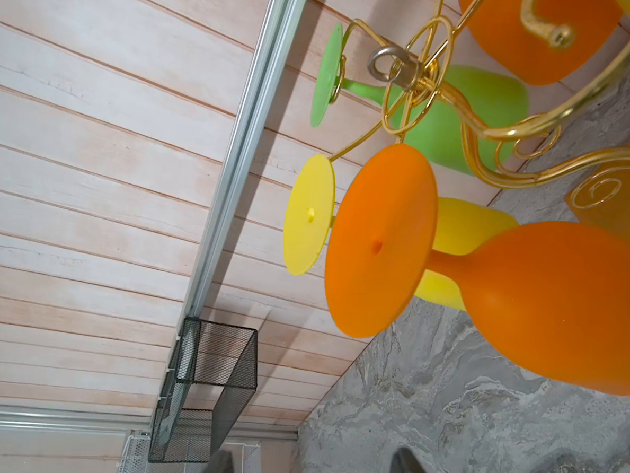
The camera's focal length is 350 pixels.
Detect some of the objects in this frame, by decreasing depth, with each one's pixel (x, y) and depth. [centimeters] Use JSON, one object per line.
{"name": "black wire mesh basket", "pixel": [222, 357], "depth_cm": 77.6}
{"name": "orange plastic wine glass", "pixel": [382, 233], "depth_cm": 14.6}

